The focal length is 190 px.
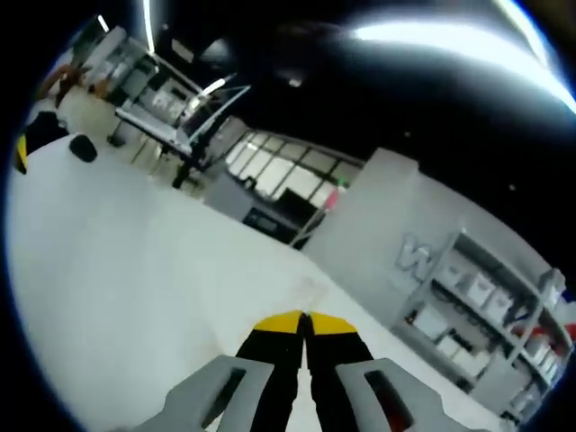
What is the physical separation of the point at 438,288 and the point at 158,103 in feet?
24.747

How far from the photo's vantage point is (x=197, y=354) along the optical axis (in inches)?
5.65

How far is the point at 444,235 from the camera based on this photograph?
2035mm

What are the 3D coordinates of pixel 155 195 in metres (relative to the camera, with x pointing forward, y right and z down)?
(0.369, -0.361, -0.071)

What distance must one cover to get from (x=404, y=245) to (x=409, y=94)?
1.987 meters

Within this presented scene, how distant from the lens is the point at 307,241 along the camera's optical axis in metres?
2.858

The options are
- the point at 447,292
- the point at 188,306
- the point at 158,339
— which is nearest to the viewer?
the point at 158,339

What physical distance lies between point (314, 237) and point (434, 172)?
212.8 cm

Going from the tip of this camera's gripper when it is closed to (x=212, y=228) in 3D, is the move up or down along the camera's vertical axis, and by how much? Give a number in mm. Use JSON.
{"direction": "up", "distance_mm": 45}

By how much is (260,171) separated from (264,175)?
8.81 inches

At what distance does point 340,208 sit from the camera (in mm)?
2784

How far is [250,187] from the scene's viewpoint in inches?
95.30

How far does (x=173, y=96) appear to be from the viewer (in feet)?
12.488

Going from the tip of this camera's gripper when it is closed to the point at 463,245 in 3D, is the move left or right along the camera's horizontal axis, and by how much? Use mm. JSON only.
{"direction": "right", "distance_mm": 1852}

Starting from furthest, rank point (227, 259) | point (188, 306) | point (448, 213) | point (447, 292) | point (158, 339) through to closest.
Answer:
point (448, 213) > point (447, 292) > point (227, 259) > point (188, 306) > point (158, 339)

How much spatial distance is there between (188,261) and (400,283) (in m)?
2.470

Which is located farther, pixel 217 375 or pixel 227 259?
pixel 227 259

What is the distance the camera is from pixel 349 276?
8.049 feet

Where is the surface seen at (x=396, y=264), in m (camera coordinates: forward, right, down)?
(2.244, 1.253, 0.521)

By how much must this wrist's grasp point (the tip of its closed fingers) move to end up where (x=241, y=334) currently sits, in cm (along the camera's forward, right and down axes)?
(9.5, -9.3, 9.6)

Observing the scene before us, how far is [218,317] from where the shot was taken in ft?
0.728

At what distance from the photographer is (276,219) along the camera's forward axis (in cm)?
242.1

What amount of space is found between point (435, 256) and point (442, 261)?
0.663 metres

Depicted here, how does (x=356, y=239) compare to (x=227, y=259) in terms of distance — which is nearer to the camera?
(x=227, y=259)

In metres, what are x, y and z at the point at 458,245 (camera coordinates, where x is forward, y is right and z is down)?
(1.681, 1.869, 0.247)

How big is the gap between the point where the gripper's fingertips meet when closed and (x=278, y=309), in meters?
0.263
